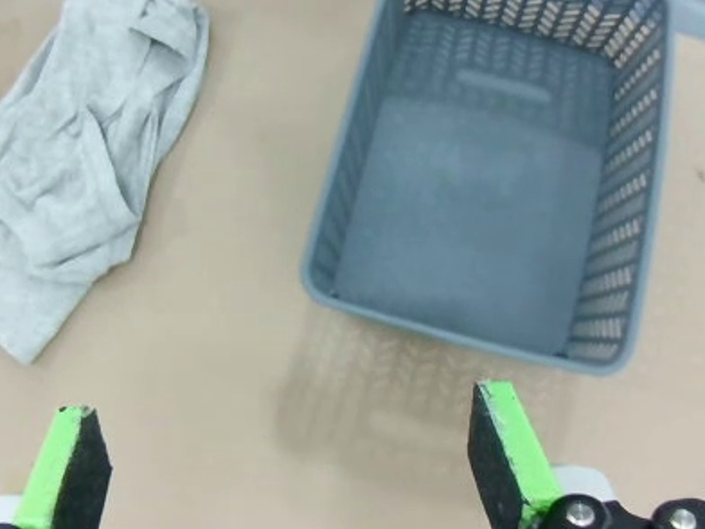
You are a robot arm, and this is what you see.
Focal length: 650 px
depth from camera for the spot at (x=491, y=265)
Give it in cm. Approx. 52.9 cm
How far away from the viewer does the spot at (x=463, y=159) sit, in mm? Approx. 543 mm
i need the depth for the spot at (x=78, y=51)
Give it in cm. Approx. 54.8 cm
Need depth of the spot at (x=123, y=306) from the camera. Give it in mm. Approx. 539 mm
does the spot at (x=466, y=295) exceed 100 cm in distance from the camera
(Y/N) N
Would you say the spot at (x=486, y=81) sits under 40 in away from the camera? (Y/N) Y
